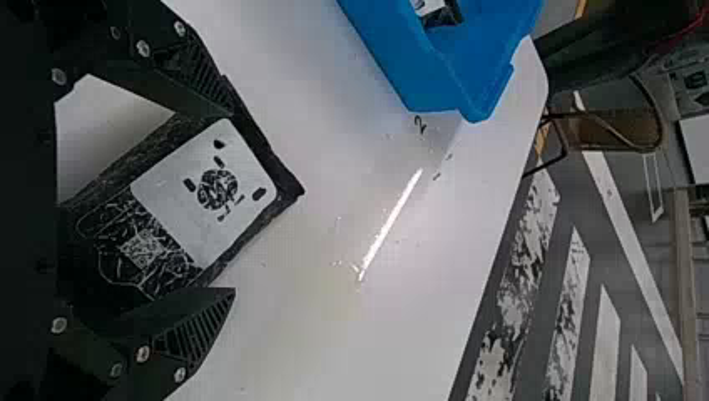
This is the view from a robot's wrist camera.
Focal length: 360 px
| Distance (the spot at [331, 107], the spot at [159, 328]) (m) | 0.22 |
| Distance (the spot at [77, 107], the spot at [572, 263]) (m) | 3.14 |
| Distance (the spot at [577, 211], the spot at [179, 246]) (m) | 3.41 |
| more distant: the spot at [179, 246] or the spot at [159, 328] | spot at [179, 246] |
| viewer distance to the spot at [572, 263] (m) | 2.74 |
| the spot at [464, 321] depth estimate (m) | 0.38 |
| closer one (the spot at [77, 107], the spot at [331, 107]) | spot at [77, 107] |
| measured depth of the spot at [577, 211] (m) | 3.01 |
